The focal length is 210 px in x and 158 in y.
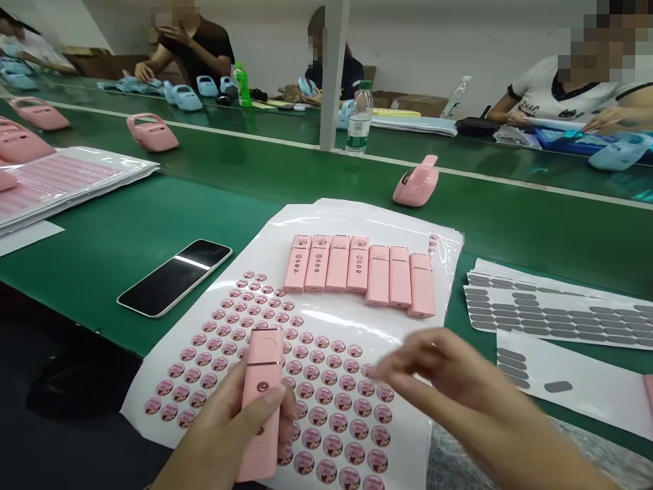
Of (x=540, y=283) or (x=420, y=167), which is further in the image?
(x=420, y=167)

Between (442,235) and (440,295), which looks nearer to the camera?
(440,295)

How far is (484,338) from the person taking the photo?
280mm

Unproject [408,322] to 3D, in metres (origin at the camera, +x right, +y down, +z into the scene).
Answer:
(0.107, 0.134, 0.274)

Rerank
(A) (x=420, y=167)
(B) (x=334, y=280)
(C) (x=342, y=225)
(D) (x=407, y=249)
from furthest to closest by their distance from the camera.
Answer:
(A) (x=420, y=167), (C) (x=342, y=225), (D) (x=407, y=249), (B) (x=334, y=280)

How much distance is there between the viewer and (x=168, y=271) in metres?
0.327

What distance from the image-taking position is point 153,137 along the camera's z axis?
2.013ft

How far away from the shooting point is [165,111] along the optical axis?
126.7 centimetres

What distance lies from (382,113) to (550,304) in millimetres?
1130

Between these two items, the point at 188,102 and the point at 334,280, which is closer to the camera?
the point at 334,280

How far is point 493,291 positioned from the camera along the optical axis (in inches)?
12.66

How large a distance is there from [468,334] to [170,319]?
399 millimetres

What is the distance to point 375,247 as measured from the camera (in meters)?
0.337

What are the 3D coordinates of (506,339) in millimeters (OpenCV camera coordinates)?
(238, 164, 280)

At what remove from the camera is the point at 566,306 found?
311 mm

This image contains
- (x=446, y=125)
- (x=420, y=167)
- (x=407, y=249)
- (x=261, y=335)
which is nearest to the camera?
(x=261, y=335)

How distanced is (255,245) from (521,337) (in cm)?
41.9

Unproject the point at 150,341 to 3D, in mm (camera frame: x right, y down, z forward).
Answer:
(-220, 159, 254)

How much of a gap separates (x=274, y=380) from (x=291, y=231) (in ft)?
0.864

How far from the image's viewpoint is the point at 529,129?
967 mm

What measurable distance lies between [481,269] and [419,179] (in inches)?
9.64

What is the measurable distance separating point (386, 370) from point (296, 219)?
1.047 feet

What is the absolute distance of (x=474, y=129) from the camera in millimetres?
892
